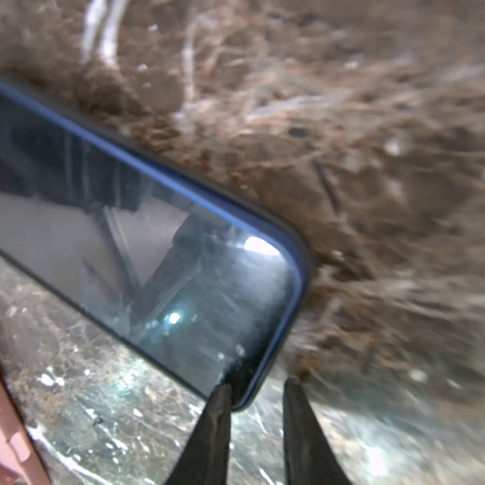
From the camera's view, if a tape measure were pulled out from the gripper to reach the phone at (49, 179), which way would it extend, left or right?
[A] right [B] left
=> [B] left
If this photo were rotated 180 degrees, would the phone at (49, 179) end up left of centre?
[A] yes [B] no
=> [B] no
